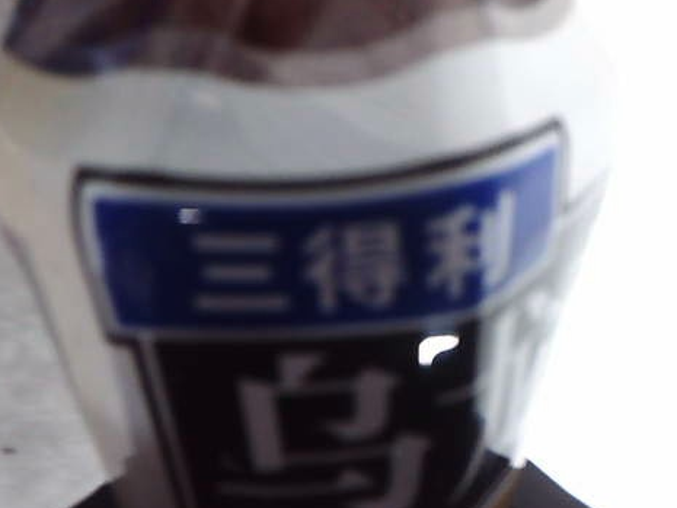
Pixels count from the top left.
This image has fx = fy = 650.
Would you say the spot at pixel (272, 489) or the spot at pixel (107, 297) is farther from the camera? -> the spot at pixel (107, 297)
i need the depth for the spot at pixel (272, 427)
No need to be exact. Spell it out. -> sixty millimetres
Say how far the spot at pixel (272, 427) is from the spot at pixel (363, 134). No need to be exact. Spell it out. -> one hundred seventy-five millimetres
